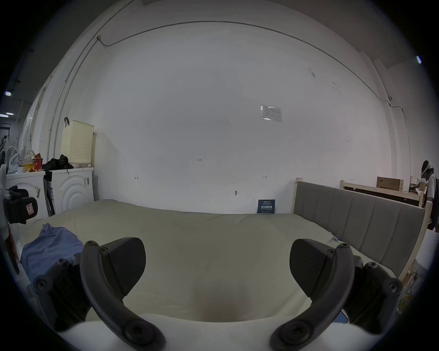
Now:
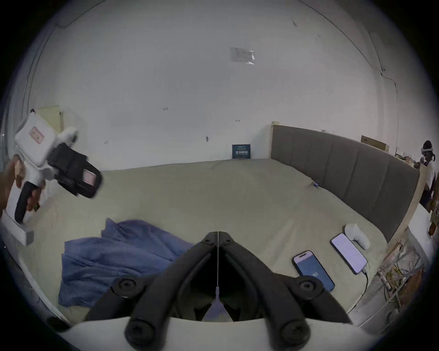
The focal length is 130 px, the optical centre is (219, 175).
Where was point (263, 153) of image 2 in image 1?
[287, 208]
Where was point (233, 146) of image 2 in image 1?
[259, 201]
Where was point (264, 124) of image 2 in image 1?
[289, 181]
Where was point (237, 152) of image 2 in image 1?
[263, 207]
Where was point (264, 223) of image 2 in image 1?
[292, 277]
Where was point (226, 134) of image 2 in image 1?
[253, 190]
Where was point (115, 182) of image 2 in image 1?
[142, 221]
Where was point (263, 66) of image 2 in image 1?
[289, 123]
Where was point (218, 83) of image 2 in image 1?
[250, 140]
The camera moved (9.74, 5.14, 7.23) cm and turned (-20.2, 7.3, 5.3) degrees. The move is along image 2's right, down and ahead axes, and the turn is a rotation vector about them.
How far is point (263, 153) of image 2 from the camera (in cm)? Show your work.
Match in image 1: (287, 208)
Lens distortion: too large to triangulate
Depth by eye ≈ 121.2 cm
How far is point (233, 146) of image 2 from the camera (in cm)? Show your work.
Match in image 1: (259, 201)
Lens distortion: small
Corrected for the turn = (259, 201) rotated by (20.2, -7.3, -5.3) degrees = (241, 152)
Disparity in x = 241 - 233 = 8 px, too small to triangulate
Depth by eye ≈ 113.5 cm
